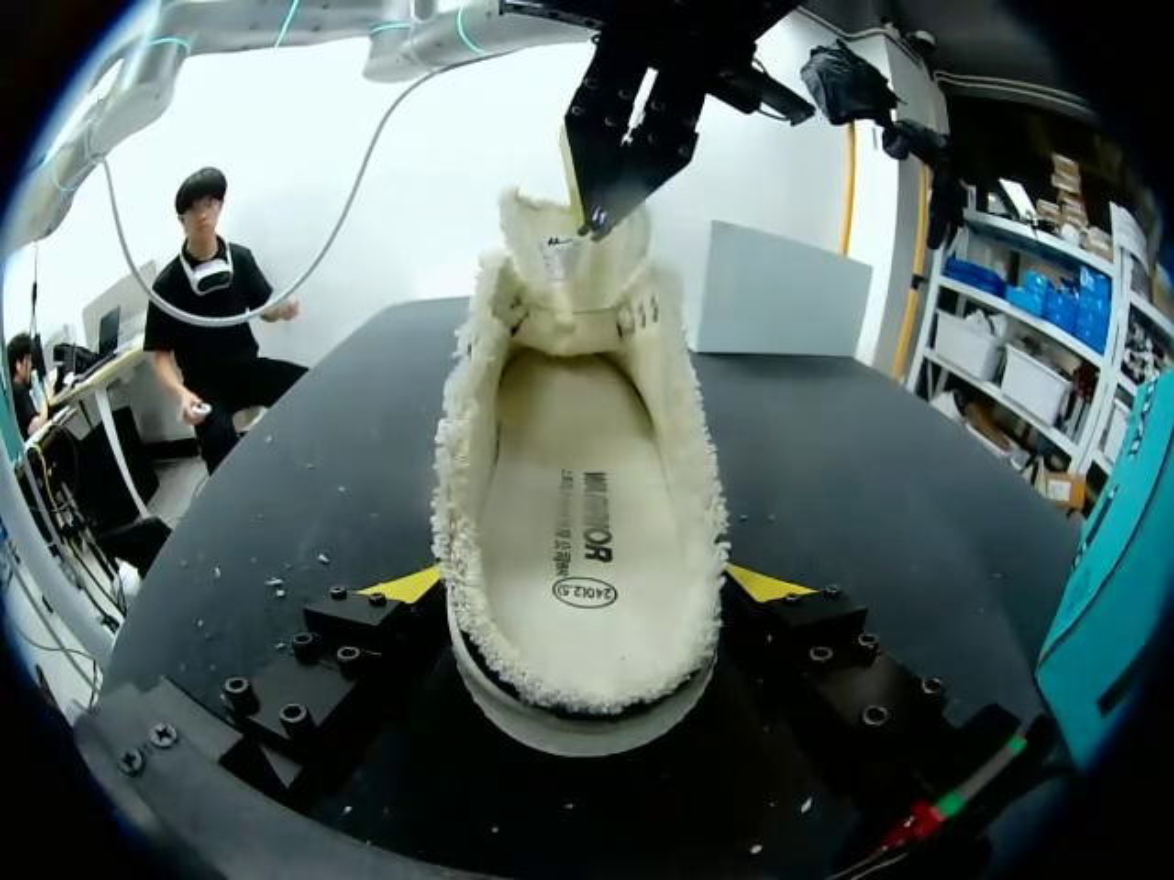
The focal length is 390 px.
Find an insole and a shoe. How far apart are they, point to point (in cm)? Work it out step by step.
Insole: pixel (589, 585), depth ≈ 9.5 cm
Shoe: pixel (580, 549), depth ≈ 10.5 cm
Offset across the image ≈ 0.7 cm
Depth offset = 10.5 - 9.5 = 1.0 cm
Straight-line distance = √(offset across the image² + depth offset²) = √(0.7² + 1.0²) = 1.2 cm
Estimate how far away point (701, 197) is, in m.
1.28
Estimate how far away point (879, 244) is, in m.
1.40
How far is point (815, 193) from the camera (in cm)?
125.8
